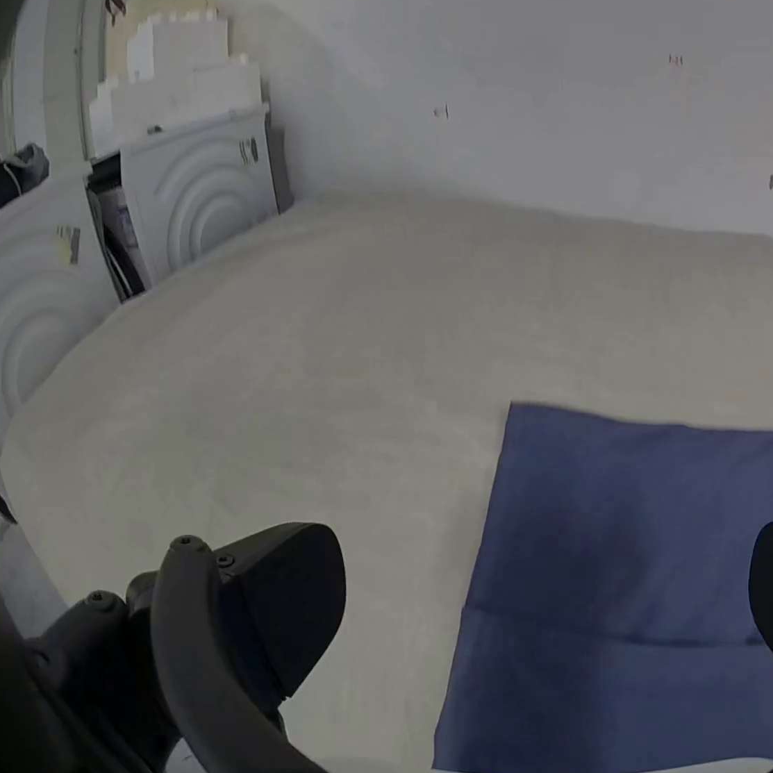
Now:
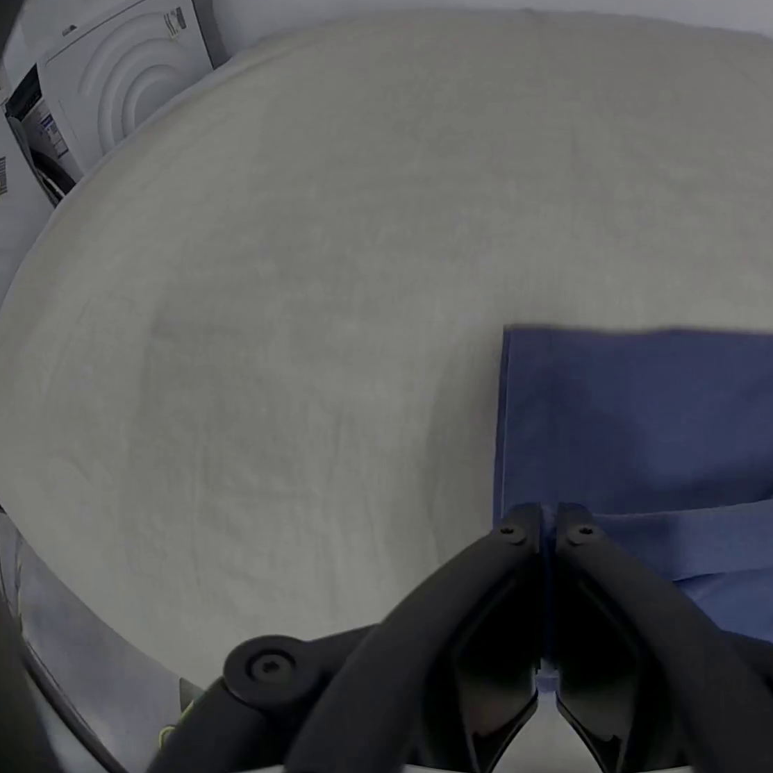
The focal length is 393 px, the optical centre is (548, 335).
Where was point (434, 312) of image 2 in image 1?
[426, 558]
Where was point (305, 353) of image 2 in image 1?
hidden
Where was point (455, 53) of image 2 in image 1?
[480, 283]
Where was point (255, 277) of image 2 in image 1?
[302, 491]
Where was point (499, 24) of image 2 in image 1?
[524, 243]
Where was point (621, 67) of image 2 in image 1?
[615, 316]
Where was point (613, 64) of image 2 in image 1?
[608, 313]
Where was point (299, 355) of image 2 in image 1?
hidden
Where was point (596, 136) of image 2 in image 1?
[571, 411]
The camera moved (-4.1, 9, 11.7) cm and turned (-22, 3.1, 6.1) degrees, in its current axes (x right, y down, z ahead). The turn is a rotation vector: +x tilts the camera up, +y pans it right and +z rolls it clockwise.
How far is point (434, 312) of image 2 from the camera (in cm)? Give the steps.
In image 1: (426, 558)
Lens distortion: too large to triangulate
Estimated depth ≈ 21.2 cm
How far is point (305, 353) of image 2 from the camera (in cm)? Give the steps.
In image 1: hidden, so can't triangulate
Estimated depth ≈ 19.4 cm
